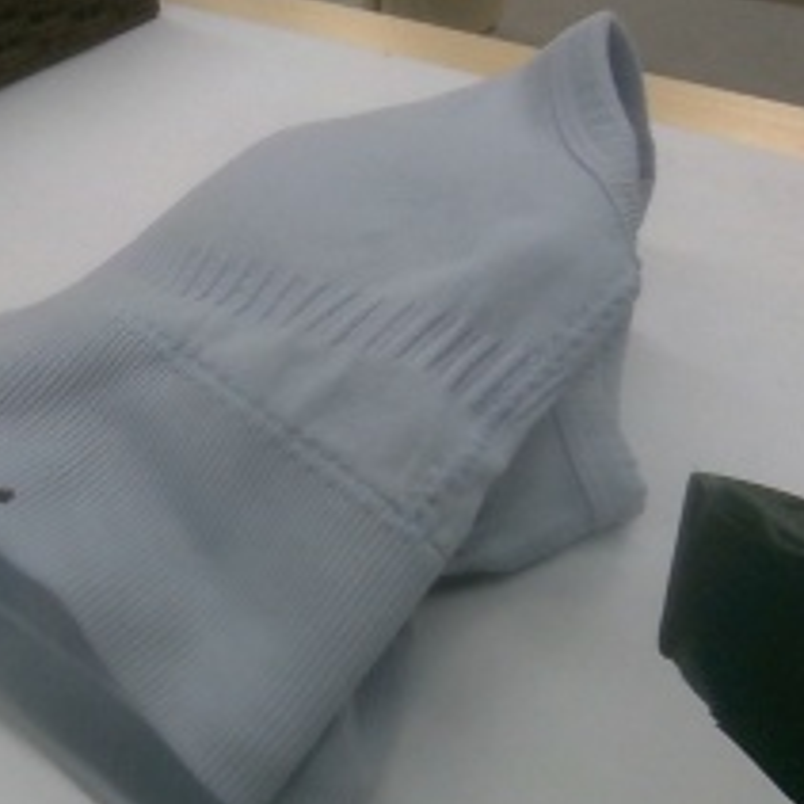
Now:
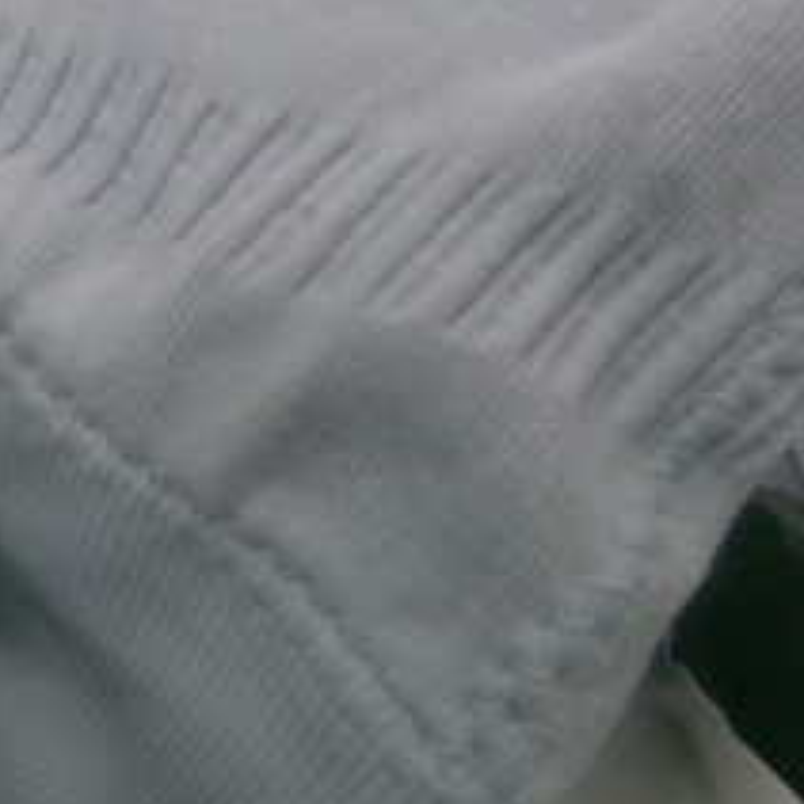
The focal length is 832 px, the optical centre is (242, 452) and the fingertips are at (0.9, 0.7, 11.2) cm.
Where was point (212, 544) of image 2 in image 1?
[289, 444]
